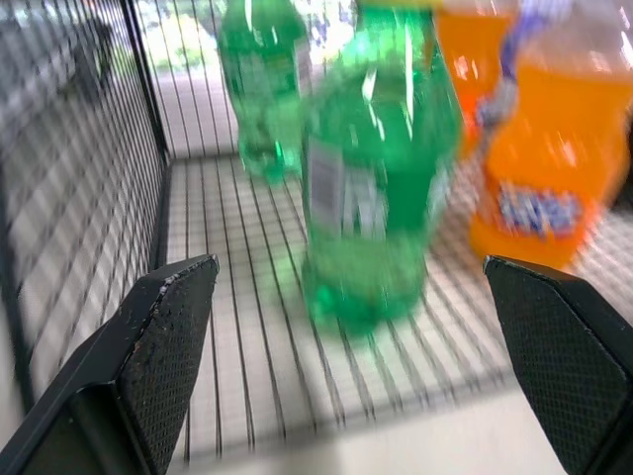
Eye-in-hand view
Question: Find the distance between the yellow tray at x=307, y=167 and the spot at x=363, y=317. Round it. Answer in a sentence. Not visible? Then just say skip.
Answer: skip

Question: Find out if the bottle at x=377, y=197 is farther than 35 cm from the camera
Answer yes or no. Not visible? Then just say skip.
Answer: no

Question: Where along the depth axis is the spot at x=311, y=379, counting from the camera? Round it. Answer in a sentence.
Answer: The spot at x=311, y=379 appears at a camera distance of 18 cm.

